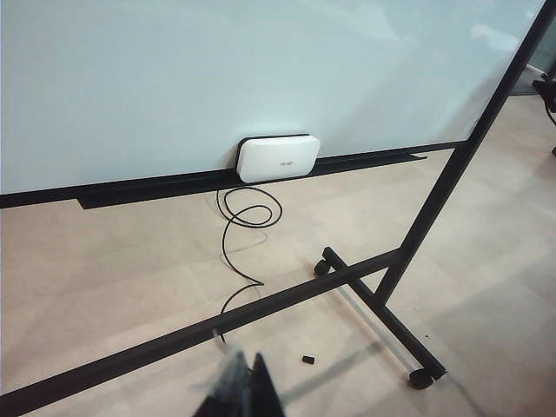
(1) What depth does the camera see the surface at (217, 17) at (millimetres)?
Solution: Maybe 411 mm.
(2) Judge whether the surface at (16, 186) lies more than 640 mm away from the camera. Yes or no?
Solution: no
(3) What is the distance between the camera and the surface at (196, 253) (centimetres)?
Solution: 137.7 cm or so.
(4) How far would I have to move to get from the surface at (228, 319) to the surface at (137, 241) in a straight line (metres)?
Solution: Around 0.711 m, point to point.
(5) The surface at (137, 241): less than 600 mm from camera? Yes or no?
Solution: no
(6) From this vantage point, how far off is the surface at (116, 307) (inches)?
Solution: It's about 44.7 in away.
